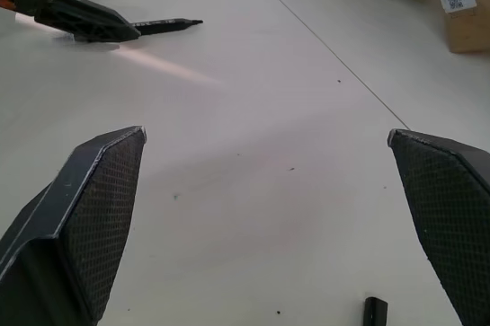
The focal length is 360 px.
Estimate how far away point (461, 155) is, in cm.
7.3
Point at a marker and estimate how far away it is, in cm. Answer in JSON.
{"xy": [169, 24], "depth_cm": 32.8}
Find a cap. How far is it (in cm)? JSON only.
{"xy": [373, 317], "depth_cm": 19.0}
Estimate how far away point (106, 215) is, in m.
0.07
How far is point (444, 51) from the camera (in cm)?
38.5
